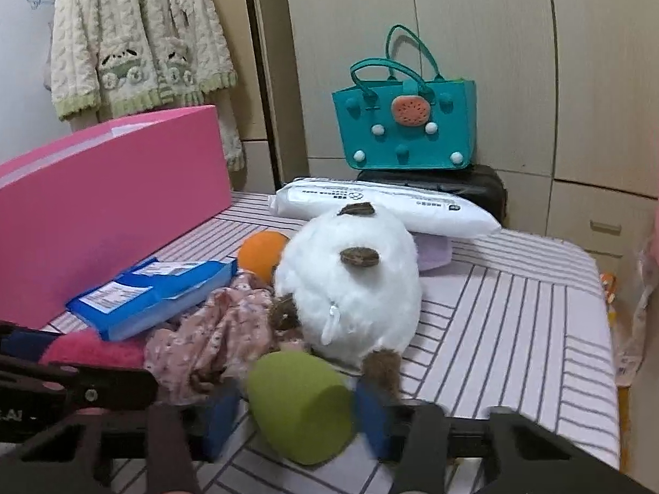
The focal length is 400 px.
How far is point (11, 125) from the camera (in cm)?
118.6
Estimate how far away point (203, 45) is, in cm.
103.5
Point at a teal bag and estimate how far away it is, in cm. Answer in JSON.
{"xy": [412, 123], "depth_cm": 77.1}
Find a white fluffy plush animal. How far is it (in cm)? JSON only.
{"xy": [346, 280], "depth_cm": 17.1}
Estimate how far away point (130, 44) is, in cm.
88.6
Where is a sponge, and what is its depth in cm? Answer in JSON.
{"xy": [301, 405], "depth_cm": 14.3}
